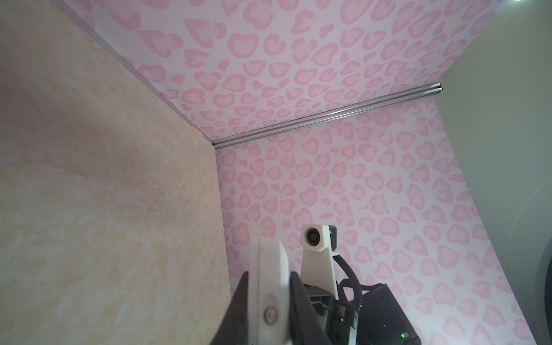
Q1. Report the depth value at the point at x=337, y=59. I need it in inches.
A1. about 22.2 in

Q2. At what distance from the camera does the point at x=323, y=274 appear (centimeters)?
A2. about 24.2 cm

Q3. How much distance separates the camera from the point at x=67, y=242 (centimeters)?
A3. about 23.6 cm

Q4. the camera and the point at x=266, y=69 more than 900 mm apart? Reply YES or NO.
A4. NO

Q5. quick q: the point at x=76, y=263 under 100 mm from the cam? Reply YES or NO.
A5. NO

